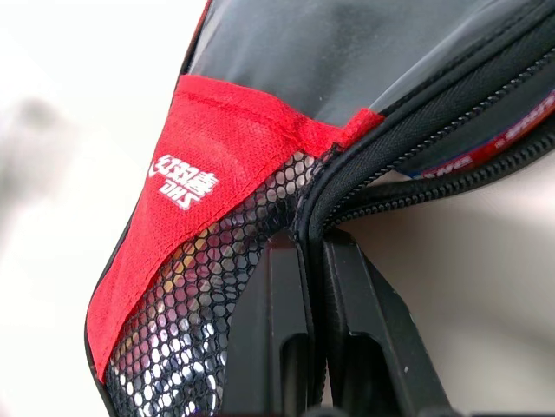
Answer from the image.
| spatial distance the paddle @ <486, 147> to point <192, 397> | 4.3 inches. |
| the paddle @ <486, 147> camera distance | 3.6 inches. |
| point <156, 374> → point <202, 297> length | 1.1 inches. |
